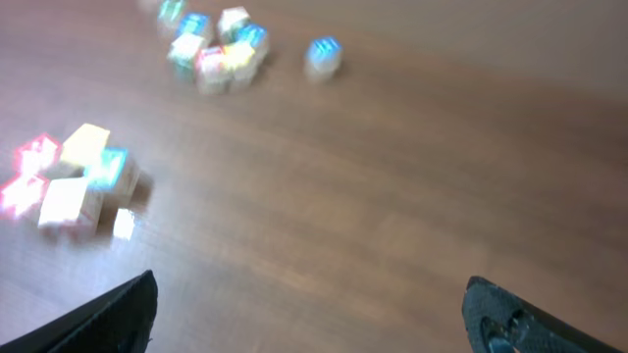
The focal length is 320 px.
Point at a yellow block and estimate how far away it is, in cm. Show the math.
Pixel: (85, 143)
Edge pixels: (77, 165), (91, 125)
Size in pixels = sqrt((91 - 77)**2 + (165 - 125)**2) = 42 px
Real size ~ 3.8 cm
Depth = focal length * real size / size in pixels = 320 * 3.8 / 42 = 29.0 cm
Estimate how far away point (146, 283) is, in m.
0.089
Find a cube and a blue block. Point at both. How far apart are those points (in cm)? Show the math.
Cube: pixel (324, 55), depth ~ 39.2 cm
Blue block: pixel (194, 21), depth ~ 40.9 cm
Offset in the image plane ~ 17.5 cm
Depth offset = 40.9 - 39.2 = 1.7 cm
Straight-line distance = sqrt(offset in the image plane**2 + depth offset**2) = sqrt(17.5**2 + 1.7**2) = 17.6 cm
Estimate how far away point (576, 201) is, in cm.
30.6
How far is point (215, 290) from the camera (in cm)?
23.9
